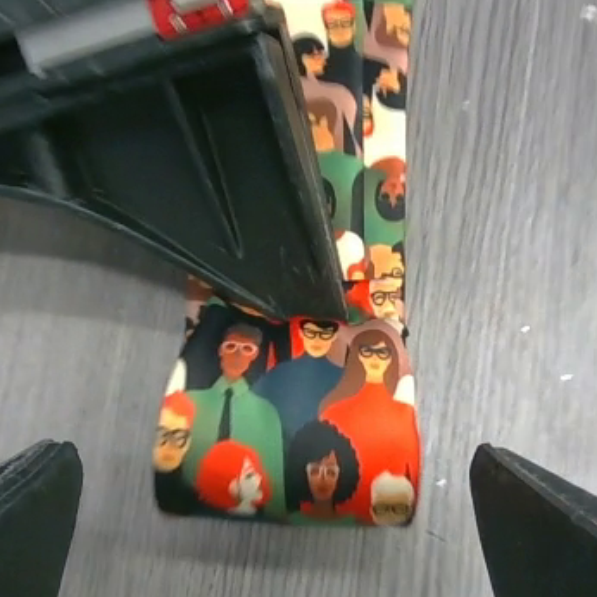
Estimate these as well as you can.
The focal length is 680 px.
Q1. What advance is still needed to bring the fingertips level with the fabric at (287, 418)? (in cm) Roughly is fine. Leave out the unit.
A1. 2

